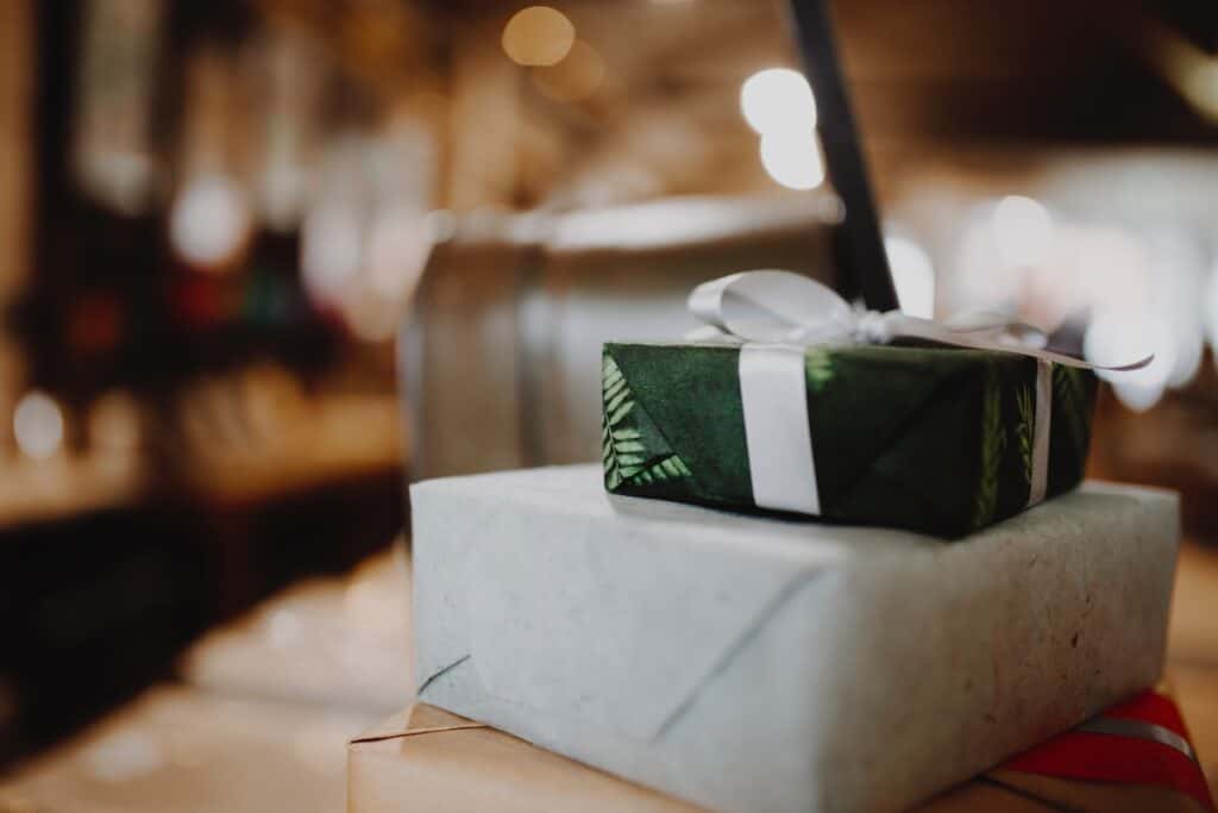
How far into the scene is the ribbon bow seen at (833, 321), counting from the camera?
41.1 centimeters.
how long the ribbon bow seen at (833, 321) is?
16.0 centimeters.
